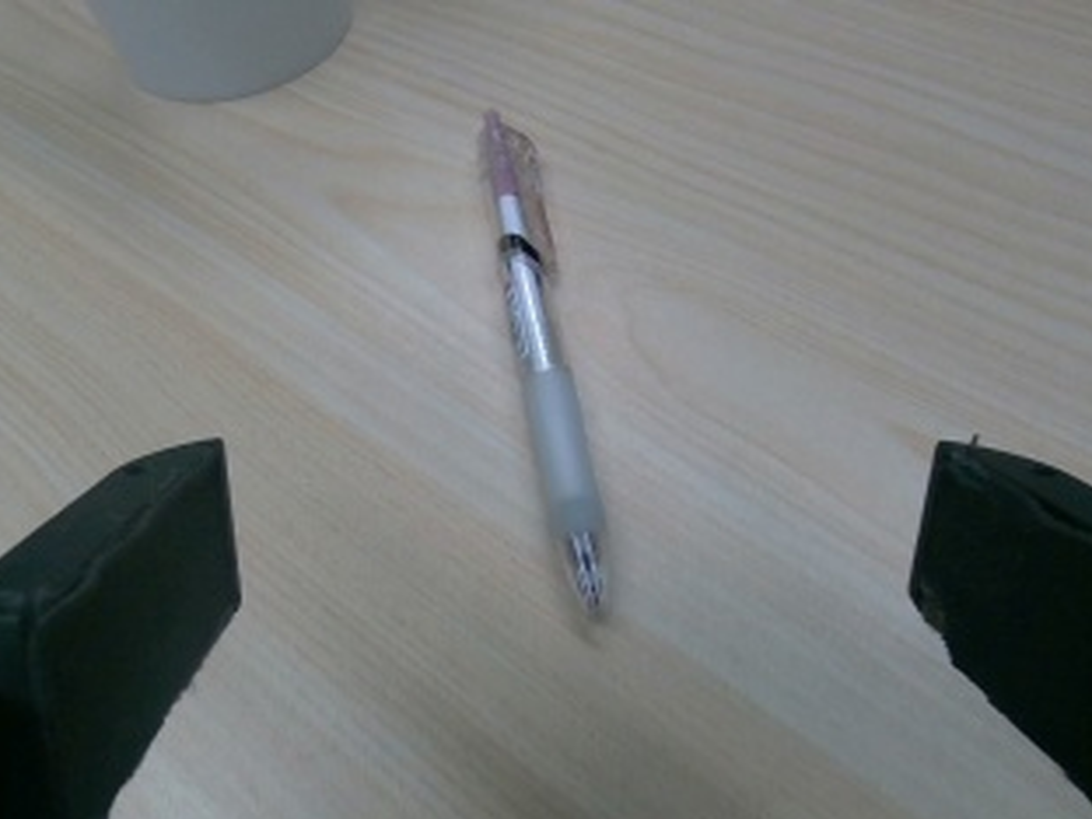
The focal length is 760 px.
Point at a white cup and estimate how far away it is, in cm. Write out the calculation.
Pixel: (204, 50)
Edge pixels: (117, 50), (330, 50)
Span in pixels = 330 - 117 = 213 px
Real span ~ 6.6 cm
Distance from the camera = focal length * real span / span in pixels = 760 * 6.6 / 213 = 23.5 cm
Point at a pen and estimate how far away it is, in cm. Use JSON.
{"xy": [526, 246], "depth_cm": 19.0}
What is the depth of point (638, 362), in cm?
18.2
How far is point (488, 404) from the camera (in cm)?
17.9
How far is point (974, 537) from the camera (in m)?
0.082
